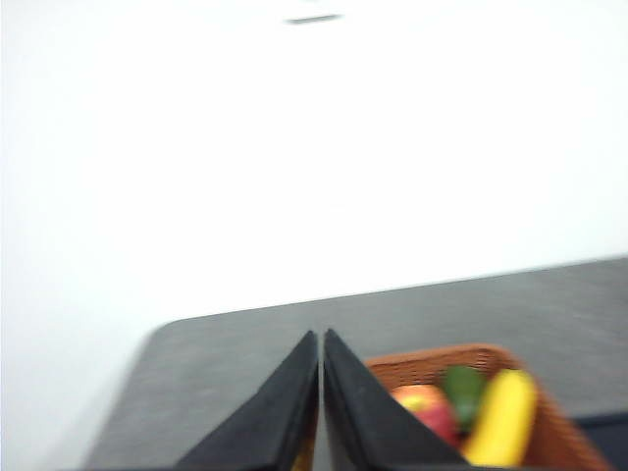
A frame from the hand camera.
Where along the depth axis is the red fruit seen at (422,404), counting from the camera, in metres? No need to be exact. Estimated at 0.44 metres.
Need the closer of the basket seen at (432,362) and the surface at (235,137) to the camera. I'd say the basket seen at (432,362).
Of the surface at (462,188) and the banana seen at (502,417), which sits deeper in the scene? The surface at (462,188) is deeper.
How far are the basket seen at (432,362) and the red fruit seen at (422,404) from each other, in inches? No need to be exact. I get 4 inches.
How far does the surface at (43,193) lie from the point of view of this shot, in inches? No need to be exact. Depth: 27 inches.
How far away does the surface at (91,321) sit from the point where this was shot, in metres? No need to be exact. Somewhere near 0.77 metres.
